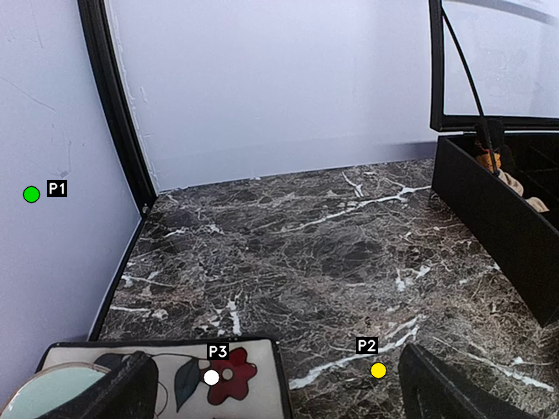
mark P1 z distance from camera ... 229 mm
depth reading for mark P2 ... 184 mm
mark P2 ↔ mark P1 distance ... 341 mm
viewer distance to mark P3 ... 183 mm
